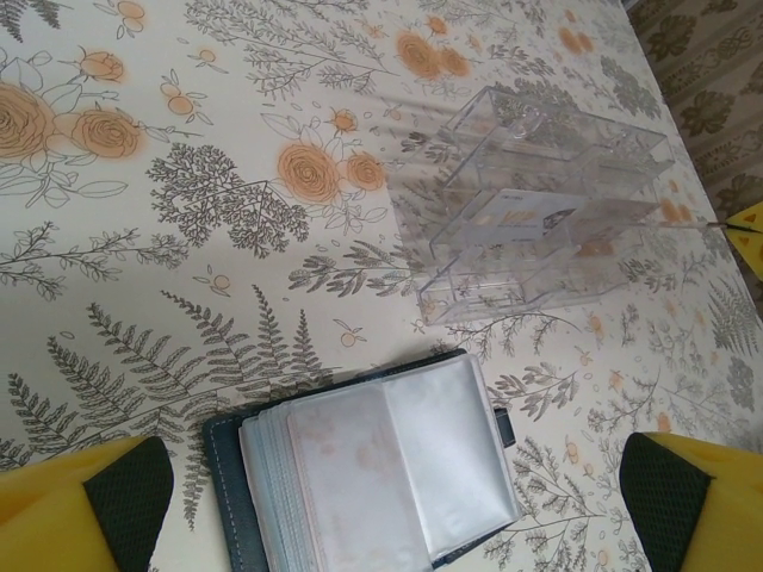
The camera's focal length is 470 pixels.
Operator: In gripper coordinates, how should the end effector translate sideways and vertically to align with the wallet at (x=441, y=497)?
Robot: 27 mm right, 131 mm down
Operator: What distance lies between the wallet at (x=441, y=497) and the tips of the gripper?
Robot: Around 166 mm
